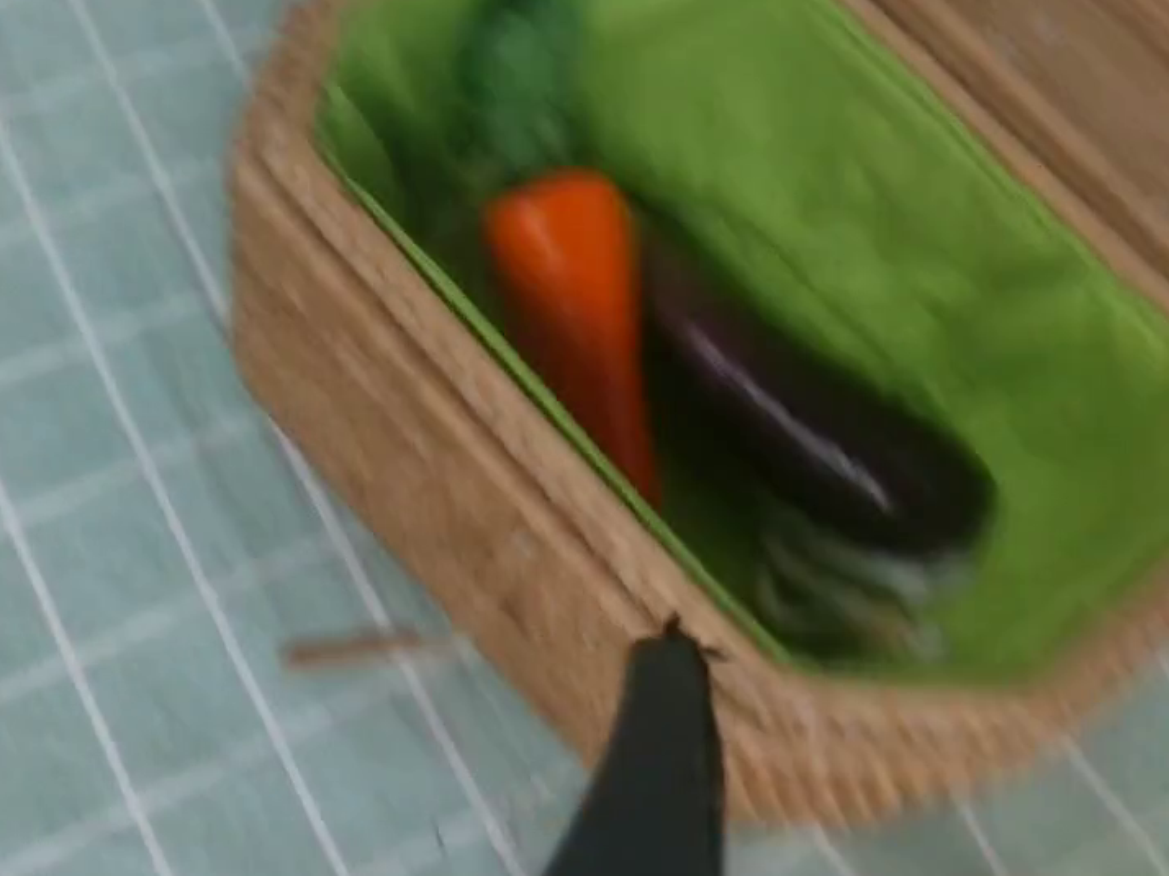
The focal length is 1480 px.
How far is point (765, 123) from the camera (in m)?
0.424
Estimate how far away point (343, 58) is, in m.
0.386
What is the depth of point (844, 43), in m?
0.392
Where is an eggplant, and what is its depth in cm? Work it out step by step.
Position in the image: (871, 474)
Edges: (645, 318), (966, 551)
Size in pixels = sqrt((966 - 645)^2 + (551 - 318)^2) = 397 px
True size: about 10.6 cm
Depth = focal length * true size / size in pixels = 1480 * 10.6 / 397 = 39.5 cm
